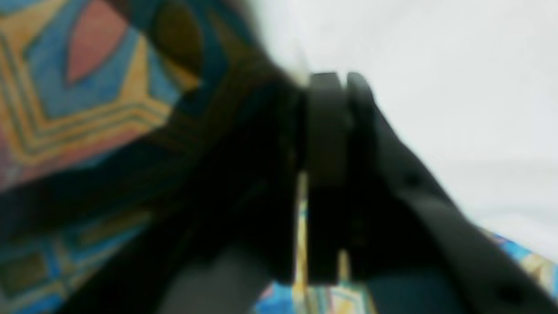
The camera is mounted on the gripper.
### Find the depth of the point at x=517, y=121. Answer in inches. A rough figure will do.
6 in

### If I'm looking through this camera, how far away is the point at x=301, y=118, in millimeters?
101 mm

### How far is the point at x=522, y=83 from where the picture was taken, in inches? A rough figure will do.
6 in

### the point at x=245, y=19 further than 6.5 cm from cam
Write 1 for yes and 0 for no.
1

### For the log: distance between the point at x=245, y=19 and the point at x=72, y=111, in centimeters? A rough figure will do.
4 cm

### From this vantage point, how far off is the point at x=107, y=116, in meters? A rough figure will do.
0.10 m

